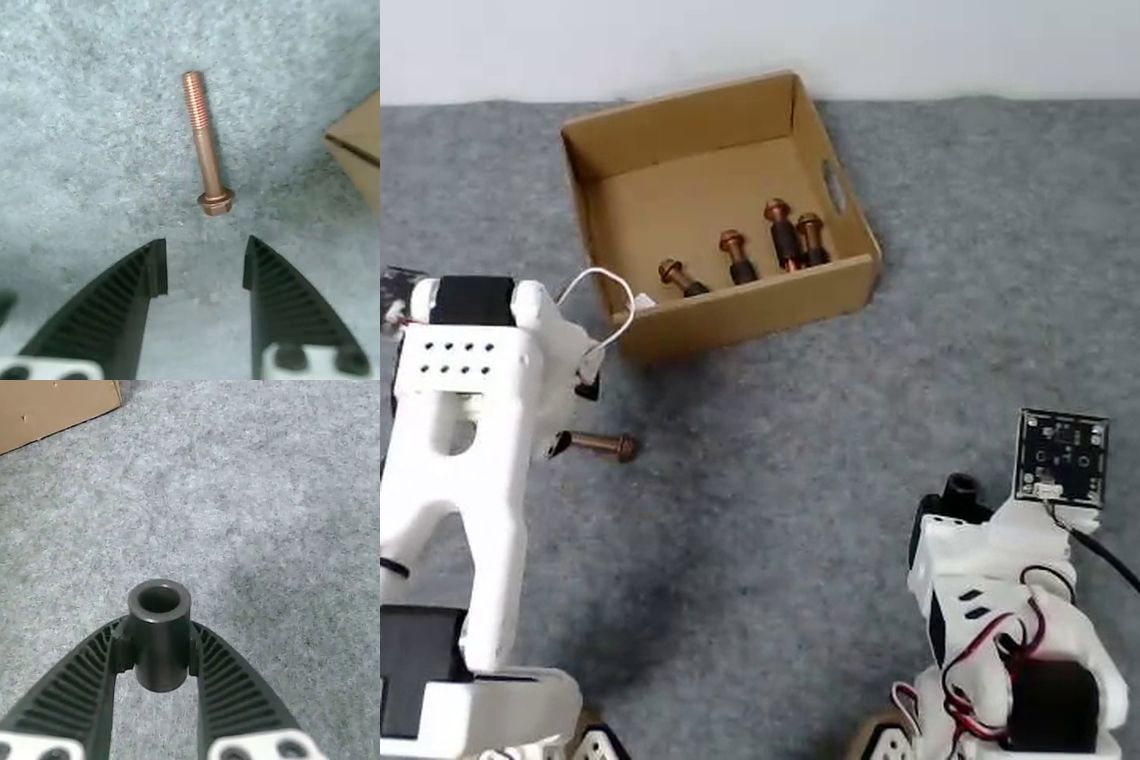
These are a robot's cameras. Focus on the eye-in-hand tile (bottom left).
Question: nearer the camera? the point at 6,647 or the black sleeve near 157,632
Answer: black sleeve near 157,632

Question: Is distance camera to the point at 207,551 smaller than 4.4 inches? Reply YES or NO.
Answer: NO

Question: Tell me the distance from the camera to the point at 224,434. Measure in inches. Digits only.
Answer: 10.2

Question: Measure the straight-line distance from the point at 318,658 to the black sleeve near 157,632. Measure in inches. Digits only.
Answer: 5.1

